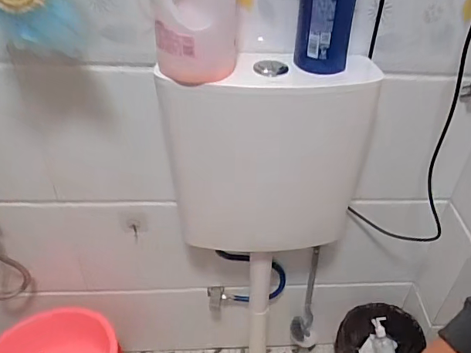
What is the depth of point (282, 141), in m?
0.814
